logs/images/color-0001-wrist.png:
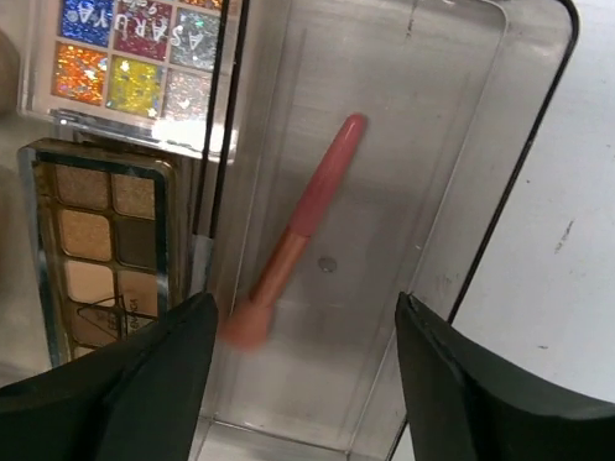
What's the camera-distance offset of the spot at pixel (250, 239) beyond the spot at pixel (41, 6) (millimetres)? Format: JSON {"value_mm": 45}
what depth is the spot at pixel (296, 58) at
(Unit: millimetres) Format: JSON {"value_mm": 176}
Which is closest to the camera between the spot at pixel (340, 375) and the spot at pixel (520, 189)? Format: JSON {"value": "spot at pixel (520, 189)"}
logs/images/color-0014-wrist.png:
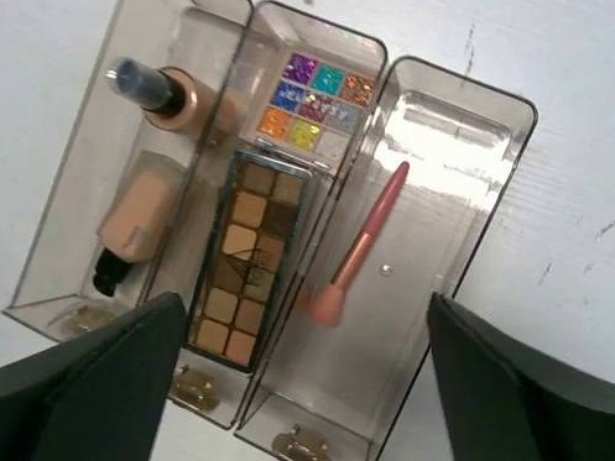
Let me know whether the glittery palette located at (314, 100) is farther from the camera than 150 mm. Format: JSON {"value": true}
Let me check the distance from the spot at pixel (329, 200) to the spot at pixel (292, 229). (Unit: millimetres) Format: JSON {"value_mm": 40}
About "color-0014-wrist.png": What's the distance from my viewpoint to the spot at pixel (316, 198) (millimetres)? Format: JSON {"value_mm": 296}
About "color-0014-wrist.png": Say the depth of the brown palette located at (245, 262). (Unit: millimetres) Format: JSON {"value_mm": 298}
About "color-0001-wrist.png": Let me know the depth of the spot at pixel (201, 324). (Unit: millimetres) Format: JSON {"value_mm": 132}
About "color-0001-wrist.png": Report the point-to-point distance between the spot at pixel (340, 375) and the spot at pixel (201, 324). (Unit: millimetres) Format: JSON {"value_mm": 120}
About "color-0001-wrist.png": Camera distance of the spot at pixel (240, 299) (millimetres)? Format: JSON {"value_mm": 217}
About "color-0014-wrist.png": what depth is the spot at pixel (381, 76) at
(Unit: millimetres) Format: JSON {"value_mm": 250}
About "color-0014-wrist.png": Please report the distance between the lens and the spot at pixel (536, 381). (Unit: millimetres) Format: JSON {"value_mm": 79}
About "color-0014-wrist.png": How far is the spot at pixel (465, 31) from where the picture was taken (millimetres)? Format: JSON {"value_mm": 297}
